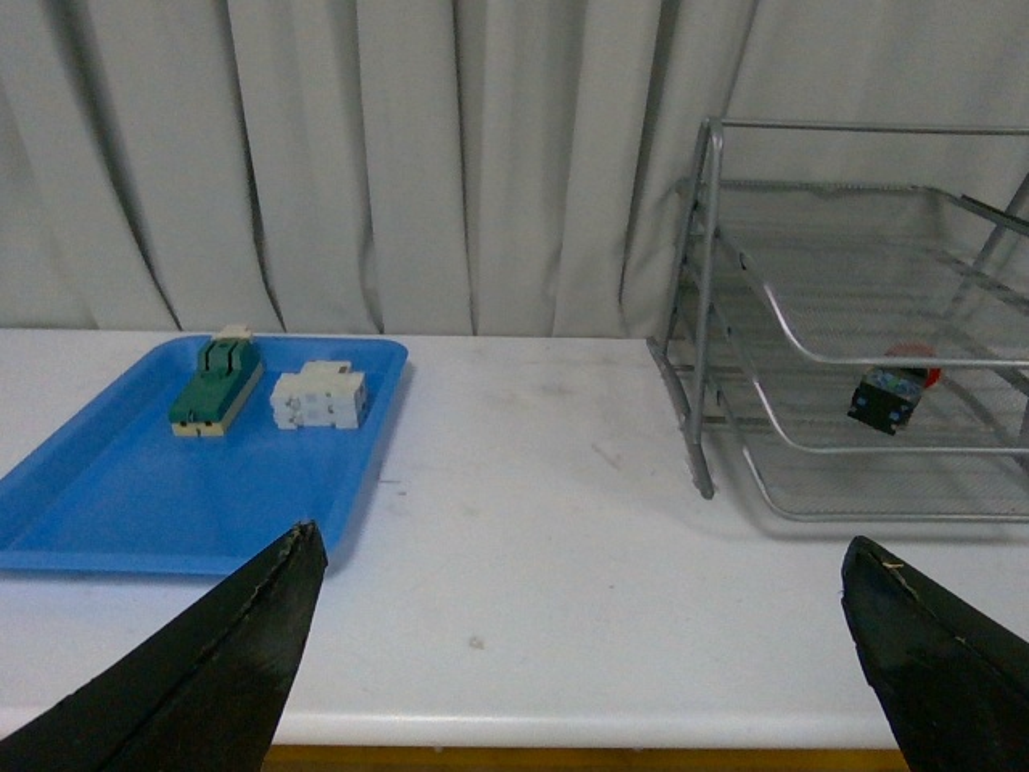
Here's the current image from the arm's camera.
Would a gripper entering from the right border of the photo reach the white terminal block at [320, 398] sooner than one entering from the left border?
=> No.
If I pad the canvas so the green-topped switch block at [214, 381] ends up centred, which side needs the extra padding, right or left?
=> Left.
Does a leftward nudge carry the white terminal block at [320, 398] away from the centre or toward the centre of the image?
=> Away from the centre.
